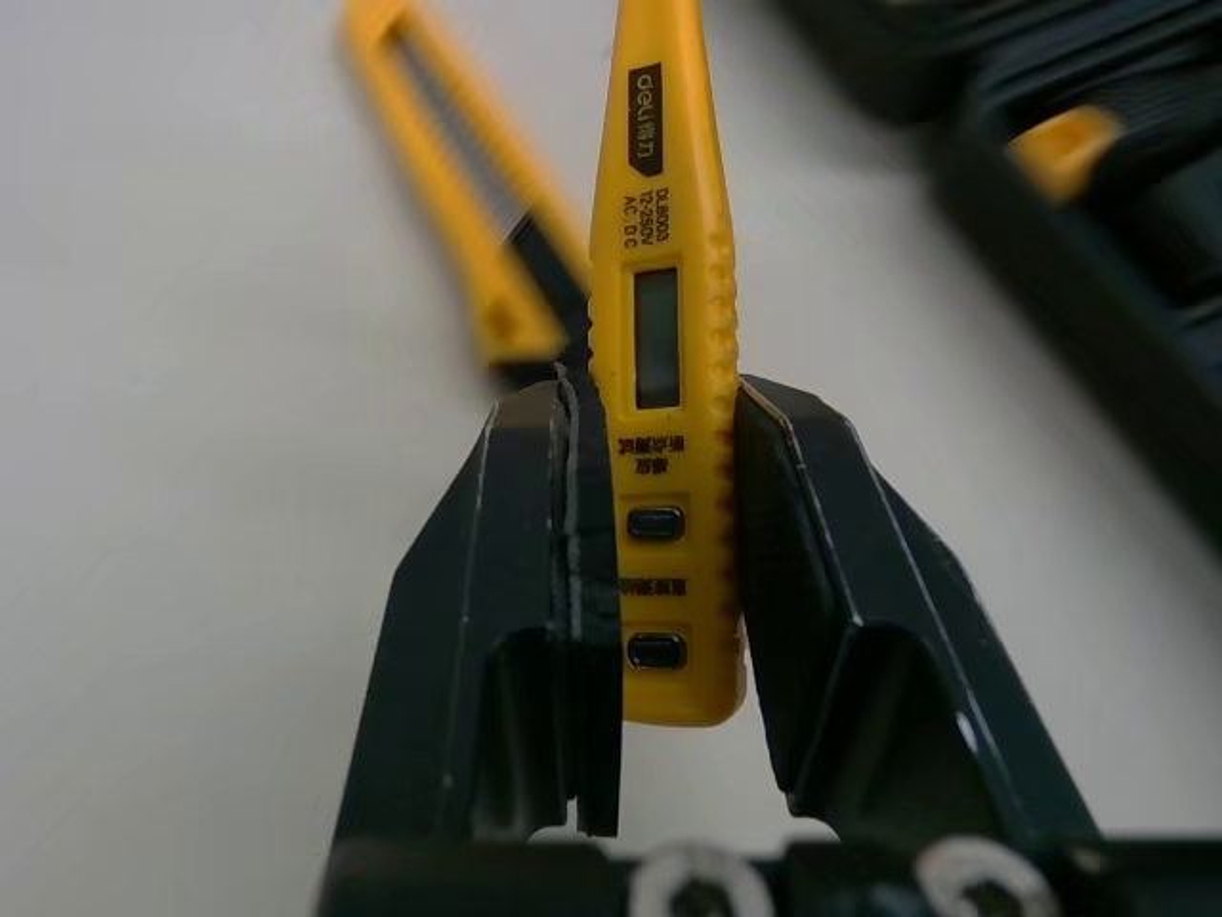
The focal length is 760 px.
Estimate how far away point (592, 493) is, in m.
0.067
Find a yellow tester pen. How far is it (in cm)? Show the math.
Pixel: (663, 342)
Opposite edges: (593, 365), (736, 360)
Size in pixels = √((736 − 593)² + (365 − 360)²) = 143 px
Actual size ≈ 1.7 cm
Depth = focal length × actual size ÷ size in pixels = 760 × 1.7 ÷ 143 = 9.0 cm
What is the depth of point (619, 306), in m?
0.087
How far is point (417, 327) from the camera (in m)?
0.164
